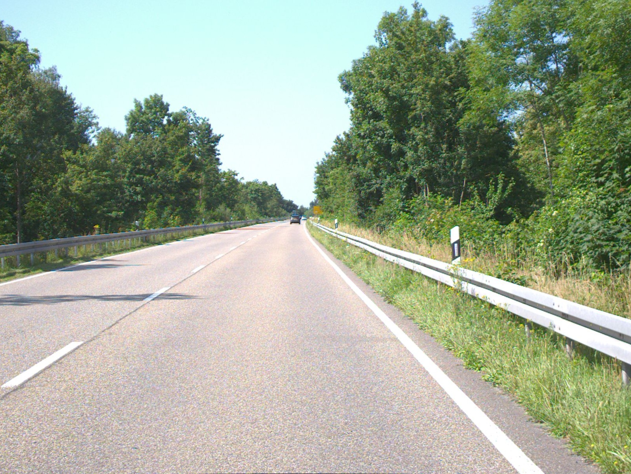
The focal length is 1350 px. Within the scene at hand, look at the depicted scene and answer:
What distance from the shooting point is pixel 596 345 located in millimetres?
10675

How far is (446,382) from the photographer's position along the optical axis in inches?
485

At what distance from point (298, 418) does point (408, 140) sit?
180ft

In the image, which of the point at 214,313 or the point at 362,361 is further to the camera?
the point at 214,313

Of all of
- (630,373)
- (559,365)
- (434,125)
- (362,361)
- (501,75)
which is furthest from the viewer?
(434,125)

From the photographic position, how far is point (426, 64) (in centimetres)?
5646

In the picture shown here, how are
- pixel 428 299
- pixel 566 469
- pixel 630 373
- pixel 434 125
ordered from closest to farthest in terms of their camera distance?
pixel 566 469
pixel 630 373
pixel 428 299
pixel 434 125

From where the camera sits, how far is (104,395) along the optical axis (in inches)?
451

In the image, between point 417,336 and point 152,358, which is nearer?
point 152,358

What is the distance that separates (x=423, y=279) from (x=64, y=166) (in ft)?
159

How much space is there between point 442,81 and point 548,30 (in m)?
19.7

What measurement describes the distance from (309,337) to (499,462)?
857cm

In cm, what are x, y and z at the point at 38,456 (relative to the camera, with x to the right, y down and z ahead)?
(-177, 139, 860)

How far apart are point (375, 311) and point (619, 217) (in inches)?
194

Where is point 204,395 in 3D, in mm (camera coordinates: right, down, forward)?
(-933, 1320, 11341)

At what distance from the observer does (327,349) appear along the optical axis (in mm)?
15305

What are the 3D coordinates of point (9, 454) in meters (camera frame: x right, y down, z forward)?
(-1.96, 1.38, 8.63)

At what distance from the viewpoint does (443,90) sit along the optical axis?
55.1m

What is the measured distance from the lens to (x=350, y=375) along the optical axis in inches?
504

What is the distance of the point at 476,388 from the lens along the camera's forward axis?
12.0 metres

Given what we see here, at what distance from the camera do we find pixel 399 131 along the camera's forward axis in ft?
210

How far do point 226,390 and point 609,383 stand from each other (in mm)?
3397

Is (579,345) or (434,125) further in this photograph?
(434,125)
